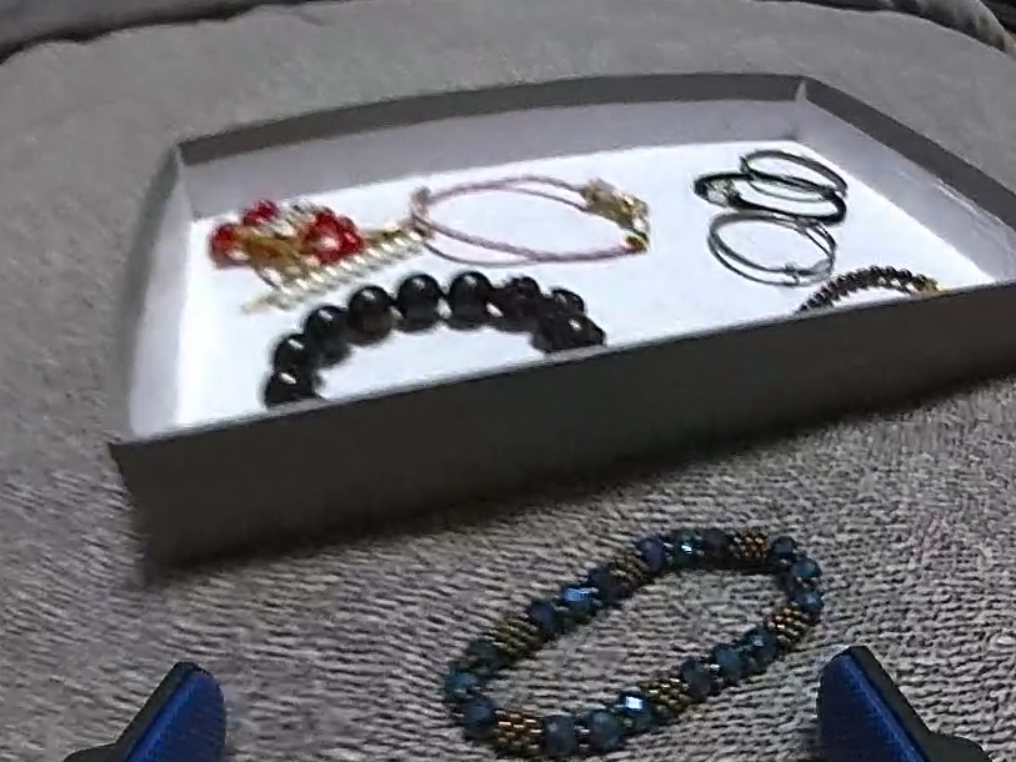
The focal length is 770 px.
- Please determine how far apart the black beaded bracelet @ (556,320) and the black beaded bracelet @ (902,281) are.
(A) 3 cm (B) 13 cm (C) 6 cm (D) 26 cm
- (B)
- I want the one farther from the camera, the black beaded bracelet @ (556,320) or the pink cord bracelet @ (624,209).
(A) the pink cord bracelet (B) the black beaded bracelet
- (A)
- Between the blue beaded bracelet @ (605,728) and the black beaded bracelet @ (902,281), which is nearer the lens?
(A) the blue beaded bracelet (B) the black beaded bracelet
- (A)
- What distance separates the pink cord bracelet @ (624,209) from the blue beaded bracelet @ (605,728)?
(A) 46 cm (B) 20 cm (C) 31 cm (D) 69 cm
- (B)
